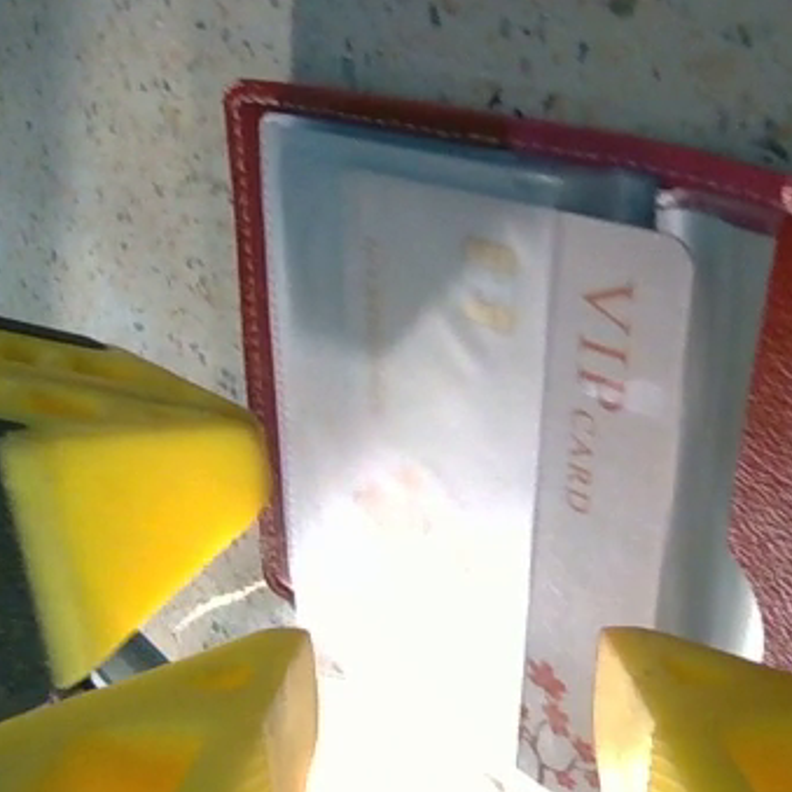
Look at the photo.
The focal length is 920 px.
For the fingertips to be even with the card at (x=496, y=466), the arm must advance 1.3 in.
